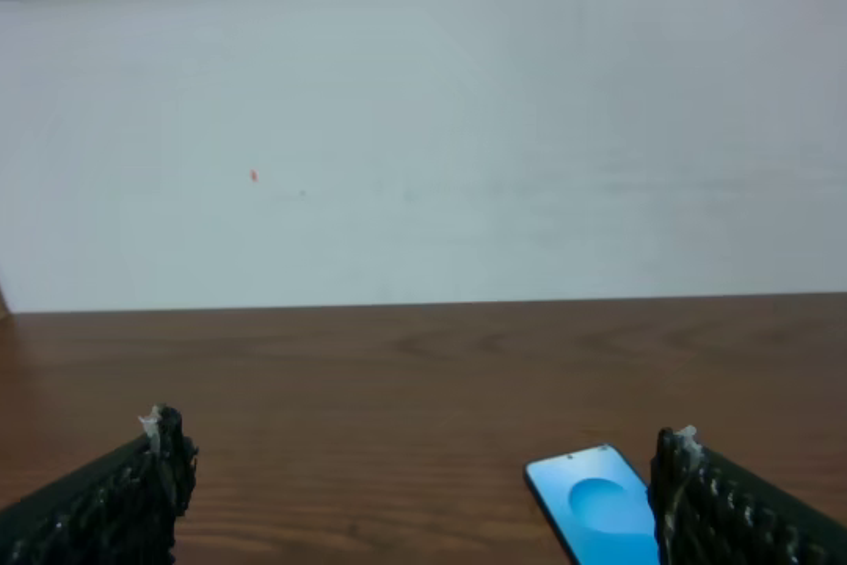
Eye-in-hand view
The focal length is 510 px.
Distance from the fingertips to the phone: 30.1 cm.
